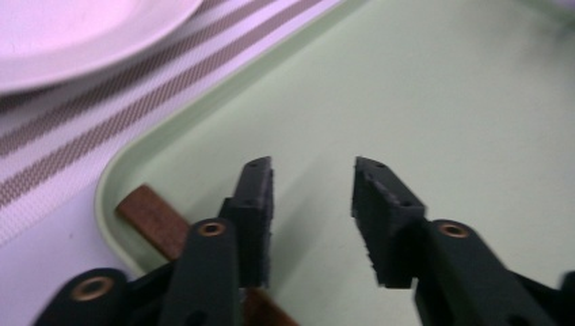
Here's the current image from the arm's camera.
### Is it the plate seen at 75,31 or pixel 294,242 that's closer to the camera? Use a full sentence.
Of the plate seen at 75,31 and pixel 294,242, the lower depth value goes to pixel 294,242.

### dist pixel 159,241 to pixel 11,185? Use a full sentence.
A string stretched from pixel 159,241 to pixel 11,185 would measure 2.9 inches.

### Tell me how far into the scene pixel 368,284 sits, measured from the camera. Use a full sentence.
The distance from the camera to pixel 368,284 comes out to 5.1 inches.

### Can you measure the plate seen at 75,31 to pixel 361,155? Use a full sentence.
The direct distance between the plate seen at 75,31 and pixel 361,155 works out to 7.1 inches.

### Compare the depth of pixel 19,170 and pixel 467,247. Which is farther? Use a full sentence.
Between pixel 19,170 and pixel 467,247, the greater distance from the camera belongs to pixel 19,170.

